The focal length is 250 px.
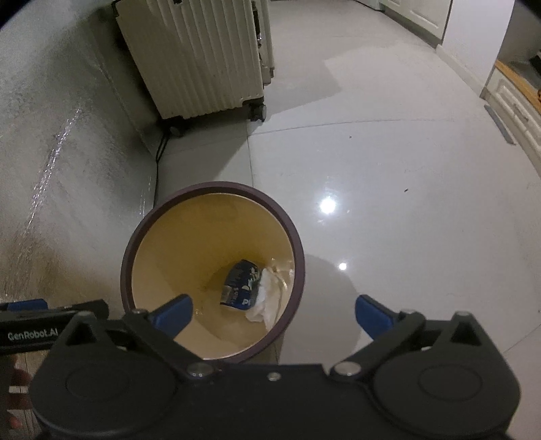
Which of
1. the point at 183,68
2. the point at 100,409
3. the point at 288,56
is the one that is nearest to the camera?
the point at 100,409

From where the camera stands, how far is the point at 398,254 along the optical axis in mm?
548

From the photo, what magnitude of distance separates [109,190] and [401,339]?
0.542m

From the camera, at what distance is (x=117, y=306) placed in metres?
0.405

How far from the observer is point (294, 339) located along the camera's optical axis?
0.496 metres

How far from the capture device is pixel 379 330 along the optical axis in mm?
103

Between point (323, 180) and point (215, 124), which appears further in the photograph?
point (215, 124)

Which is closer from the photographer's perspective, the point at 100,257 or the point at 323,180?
the point at 100,257

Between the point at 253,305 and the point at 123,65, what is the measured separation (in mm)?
693

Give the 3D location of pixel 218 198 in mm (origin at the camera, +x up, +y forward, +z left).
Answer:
(54, 363, 85)

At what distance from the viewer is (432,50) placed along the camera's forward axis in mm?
1033

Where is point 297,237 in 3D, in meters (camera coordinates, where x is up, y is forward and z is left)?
(-0.003, 0.303, -0.025)

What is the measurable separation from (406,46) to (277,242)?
152.5cm

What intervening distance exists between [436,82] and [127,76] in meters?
1.254

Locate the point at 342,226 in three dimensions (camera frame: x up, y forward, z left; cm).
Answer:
(1.9, 59.0, -15.8)

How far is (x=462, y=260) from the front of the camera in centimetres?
52.0

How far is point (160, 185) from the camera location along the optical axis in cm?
68.8

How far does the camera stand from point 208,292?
547 millimetres

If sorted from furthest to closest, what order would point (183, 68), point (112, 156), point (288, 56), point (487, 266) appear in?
point (288, 56)
point (183, 68)
point (487, 266)
point (112, 156)

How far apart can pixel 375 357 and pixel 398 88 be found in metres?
1.106

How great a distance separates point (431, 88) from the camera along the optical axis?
82.8cm

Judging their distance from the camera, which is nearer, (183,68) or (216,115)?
(183,68)

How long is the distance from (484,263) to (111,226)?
2.970 feet
